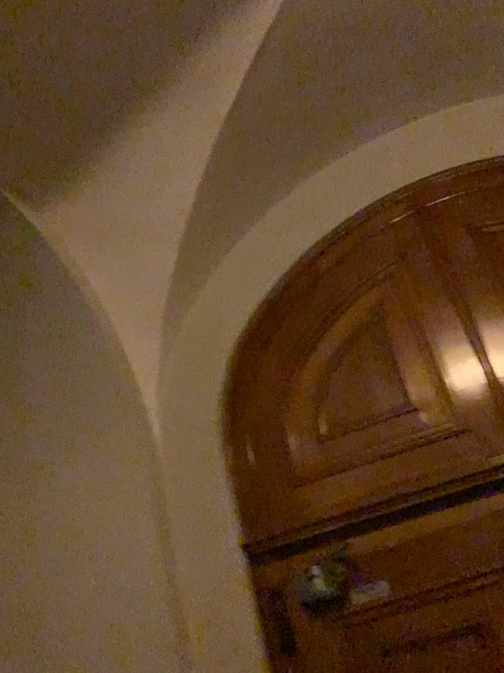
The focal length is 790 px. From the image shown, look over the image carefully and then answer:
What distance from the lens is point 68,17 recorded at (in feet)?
10.2

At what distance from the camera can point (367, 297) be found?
160 inches

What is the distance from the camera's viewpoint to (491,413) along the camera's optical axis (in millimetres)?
3615

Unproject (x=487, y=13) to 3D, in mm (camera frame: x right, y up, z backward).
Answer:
(1056, 1448, -3584)

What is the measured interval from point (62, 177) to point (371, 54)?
160 cm

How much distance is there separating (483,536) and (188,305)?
1961 millimetres

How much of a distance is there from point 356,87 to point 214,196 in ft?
2.93

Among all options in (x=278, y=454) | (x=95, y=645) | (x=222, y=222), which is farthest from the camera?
(x=222, y=222)

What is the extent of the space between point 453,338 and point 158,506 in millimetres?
1636

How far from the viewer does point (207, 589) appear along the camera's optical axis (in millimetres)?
3750

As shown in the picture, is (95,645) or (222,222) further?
(222,222)

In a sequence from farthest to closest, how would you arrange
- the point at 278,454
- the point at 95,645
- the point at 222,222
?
the point at 222,222 → the point at 278,454 → the point at 95,645

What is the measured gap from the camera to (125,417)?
404 centimetres

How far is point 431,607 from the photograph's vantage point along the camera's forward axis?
10.8ft

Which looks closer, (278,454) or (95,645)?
(95,645)

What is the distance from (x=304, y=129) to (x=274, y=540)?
2.07 meters

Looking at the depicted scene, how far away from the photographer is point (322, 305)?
415 cm

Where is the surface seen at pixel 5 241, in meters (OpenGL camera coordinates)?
(-1.19, 0.46, -3.80)

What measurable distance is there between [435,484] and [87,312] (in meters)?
1.89

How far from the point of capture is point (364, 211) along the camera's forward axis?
422 centimetres

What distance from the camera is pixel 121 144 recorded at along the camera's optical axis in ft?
12.4

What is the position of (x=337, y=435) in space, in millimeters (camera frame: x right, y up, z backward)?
(414, -478, -3859)
